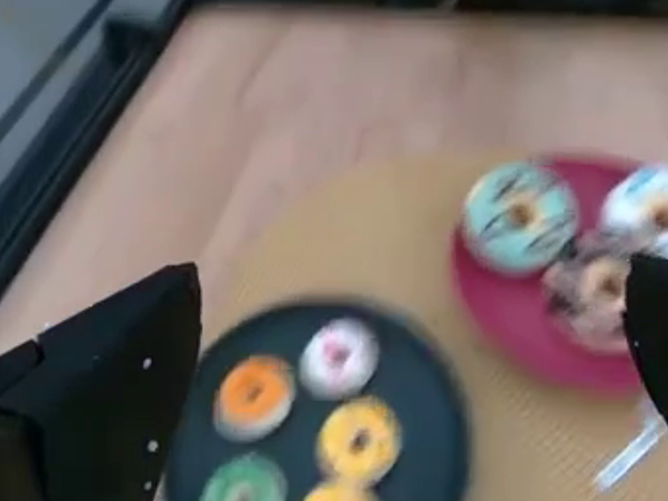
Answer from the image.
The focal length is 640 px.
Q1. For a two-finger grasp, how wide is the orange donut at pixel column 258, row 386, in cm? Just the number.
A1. 5.9

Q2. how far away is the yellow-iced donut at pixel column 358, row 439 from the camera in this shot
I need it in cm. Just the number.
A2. 39.6

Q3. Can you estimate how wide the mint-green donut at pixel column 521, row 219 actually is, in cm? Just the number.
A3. 9.0

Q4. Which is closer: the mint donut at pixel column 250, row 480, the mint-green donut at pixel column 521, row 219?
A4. mint donut

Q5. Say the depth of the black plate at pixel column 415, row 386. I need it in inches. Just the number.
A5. 16.8

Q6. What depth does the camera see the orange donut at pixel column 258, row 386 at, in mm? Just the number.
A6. 423

